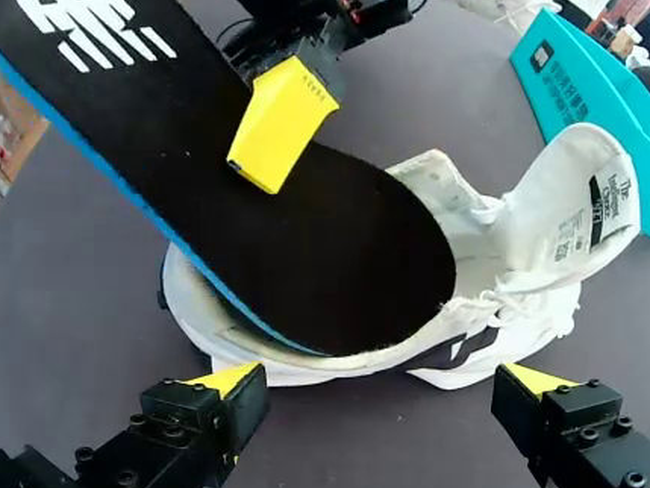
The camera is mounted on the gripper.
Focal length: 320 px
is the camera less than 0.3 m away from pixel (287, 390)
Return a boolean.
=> True
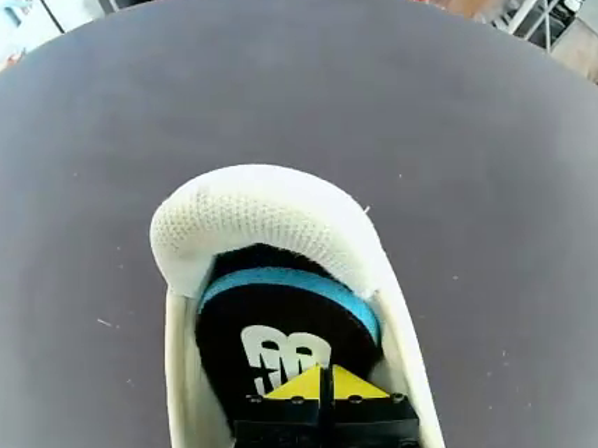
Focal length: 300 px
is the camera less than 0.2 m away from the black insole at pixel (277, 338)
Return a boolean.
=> True
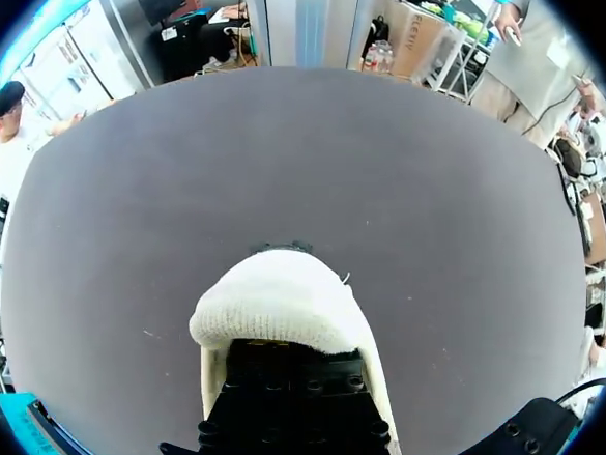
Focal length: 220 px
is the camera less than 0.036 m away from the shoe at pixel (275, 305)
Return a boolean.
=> False
